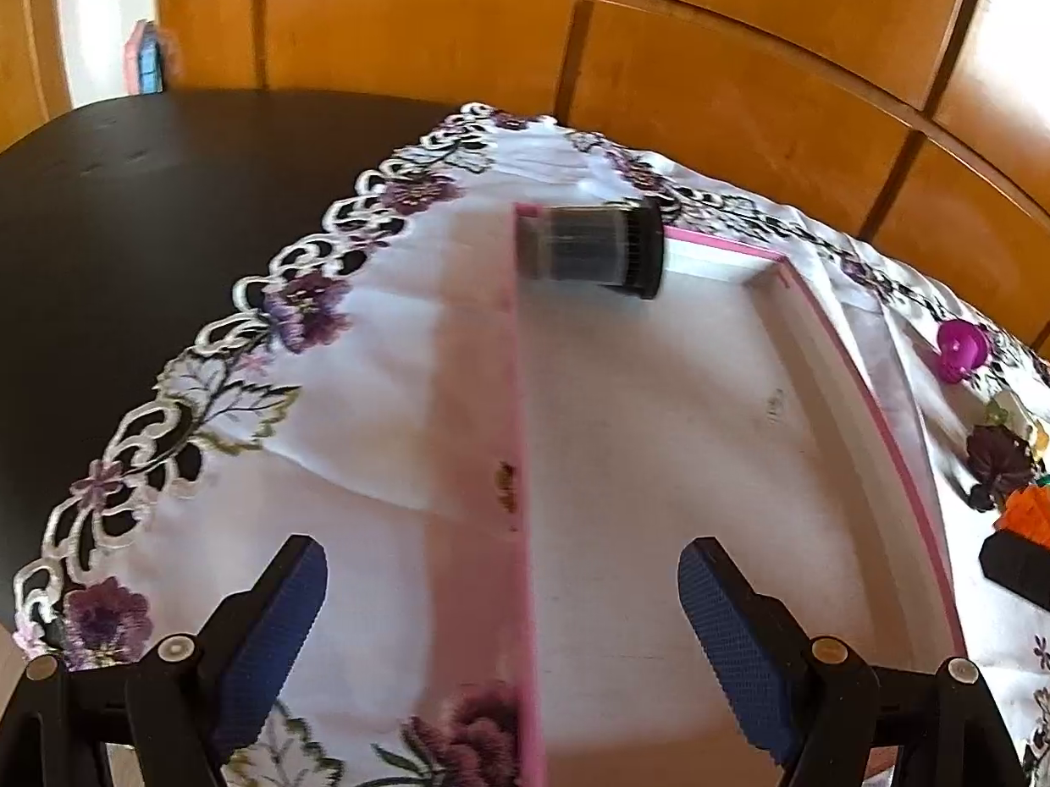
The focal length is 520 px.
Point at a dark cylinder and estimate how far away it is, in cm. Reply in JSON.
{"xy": [589, 248], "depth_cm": 25.7}
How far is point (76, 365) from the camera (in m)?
0.212
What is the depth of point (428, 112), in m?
0.461
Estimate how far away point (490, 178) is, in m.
0.361
